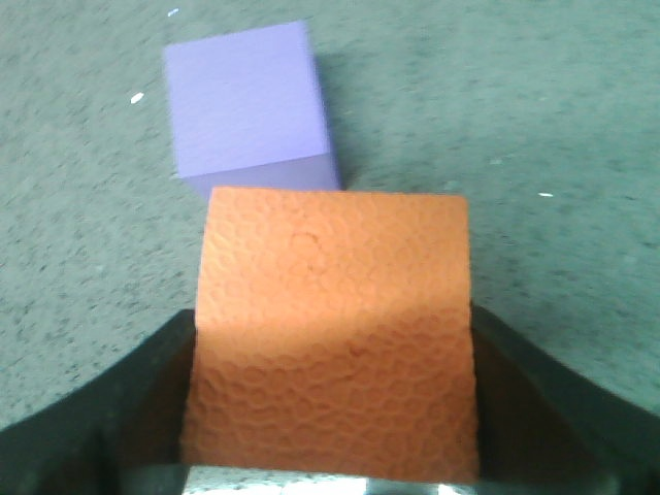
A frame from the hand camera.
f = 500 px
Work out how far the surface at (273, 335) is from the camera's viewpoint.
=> 10.3 centimeters
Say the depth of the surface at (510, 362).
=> 8.9 centimeters
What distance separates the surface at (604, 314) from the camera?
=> 22.6 centimeters
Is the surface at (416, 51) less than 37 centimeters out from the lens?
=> Yes
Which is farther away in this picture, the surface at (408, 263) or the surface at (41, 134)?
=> The surface at (41, 134)
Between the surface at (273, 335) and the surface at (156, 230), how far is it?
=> 17.7 centimeters
